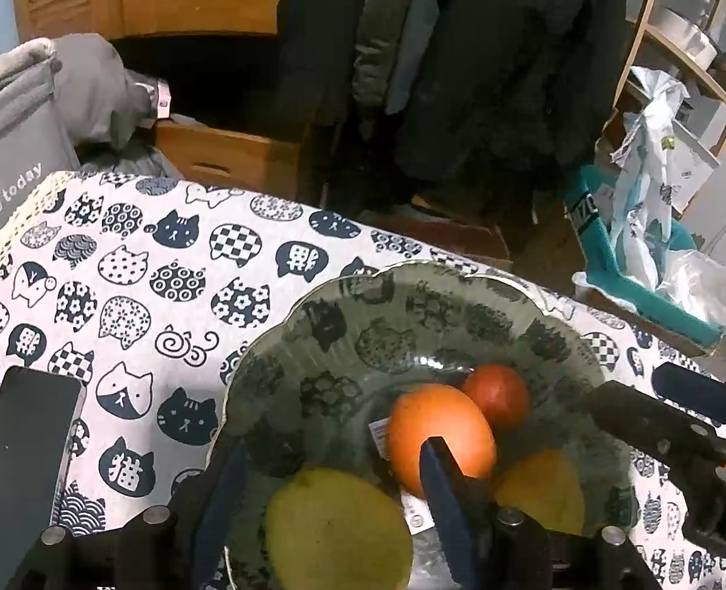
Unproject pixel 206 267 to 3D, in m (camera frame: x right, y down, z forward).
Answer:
(-0.113, -0.022, 0.253)

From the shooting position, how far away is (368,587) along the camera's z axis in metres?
0.116

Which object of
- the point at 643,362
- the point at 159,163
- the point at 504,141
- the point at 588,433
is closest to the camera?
the point at 588,433

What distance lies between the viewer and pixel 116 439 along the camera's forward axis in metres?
0.176

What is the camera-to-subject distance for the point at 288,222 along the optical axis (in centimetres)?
27.6

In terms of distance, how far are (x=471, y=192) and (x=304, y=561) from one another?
0.714 meters

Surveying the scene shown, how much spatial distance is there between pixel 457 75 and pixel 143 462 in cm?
45.6

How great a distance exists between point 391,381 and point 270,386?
0.254ft

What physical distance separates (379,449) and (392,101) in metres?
0.402

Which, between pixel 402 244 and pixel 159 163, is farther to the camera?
pixel 159 163

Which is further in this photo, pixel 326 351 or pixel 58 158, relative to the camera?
pixel 58 158

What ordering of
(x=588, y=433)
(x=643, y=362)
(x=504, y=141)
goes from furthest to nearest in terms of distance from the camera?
(x=504, y=141)
(x=643, y=362)
(x=588, y=433)

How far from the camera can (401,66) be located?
38.8 cm

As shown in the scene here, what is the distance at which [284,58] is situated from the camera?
0.419m

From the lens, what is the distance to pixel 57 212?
246mm

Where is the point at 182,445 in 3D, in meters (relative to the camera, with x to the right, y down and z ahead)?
(-0.107, 0.087, 0.187)

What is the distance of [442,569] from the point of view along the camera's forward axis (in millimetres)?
170

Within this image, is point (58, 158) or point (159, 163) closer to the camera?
point (58, 158)

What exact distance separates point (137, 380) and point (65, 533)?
17.0cm

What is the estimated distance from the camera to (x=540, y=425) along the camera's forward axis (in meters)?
0.224

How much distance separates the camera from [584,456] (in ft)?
0.671

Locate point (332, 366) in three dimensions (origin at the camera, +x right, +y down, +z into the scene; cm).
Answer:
(-1.9, 4.5, 23.4)

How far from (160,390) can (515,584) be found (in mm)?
220
